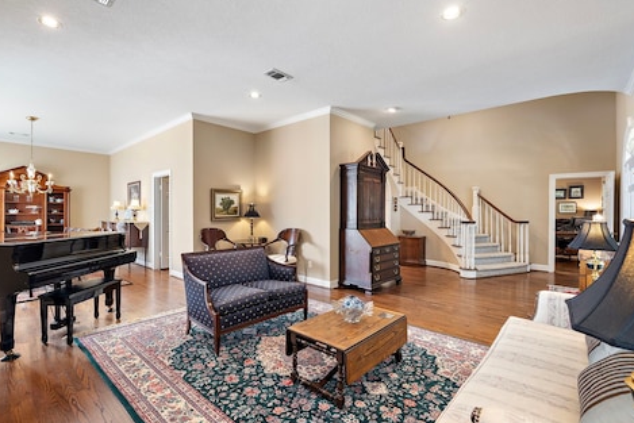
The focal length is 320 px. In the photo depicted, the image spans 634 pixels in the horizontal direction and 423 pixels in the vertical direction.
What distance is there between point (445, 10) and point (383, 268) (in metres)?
3.56

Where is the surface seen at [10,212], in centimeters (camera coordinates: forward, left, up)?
(653, 692, -3)

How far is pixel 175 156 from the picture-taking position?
5.79 metres

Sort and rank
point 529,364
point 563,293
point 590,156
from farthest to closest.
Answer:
point 590,156
point 563,293
point 529,364

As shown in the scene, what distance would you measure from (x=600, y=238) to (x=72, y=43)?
4.94 meters

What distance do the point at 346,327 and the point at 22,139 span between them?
8.45m

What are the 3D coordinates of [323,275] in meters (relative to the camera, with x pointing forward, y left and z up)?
(5.36, -0.06, -1.05)

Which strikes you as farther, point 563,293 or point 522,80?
point 522,80

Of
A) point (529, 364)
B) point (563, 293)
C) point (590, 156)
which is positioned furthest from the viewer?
point (590, 156)

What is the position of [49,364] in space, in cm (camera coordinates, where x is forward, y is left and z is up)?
(242, 222, -126)

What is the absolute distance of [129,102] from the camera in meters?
4.62

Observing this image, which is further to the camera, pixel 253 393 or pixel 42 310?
pixel 42 310

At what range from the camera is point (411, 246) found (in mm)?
7814

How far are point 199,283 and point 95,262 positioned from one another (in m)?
1.28

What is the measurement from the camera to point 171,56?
3.29 metres

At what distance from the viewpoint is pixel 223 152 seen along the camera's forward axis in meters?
5.84

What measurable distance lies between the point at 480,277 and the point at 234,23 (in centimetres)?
594

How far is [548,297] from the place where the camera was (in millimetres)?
2650

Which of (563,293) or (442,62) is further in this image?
(442,62)

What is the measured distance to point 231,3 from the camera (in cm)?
250

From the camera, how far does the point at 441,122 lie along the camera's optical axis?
840 centimetres

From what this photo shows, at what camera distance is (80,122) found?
551 cm

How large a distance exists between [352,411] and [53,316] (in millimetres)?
3580
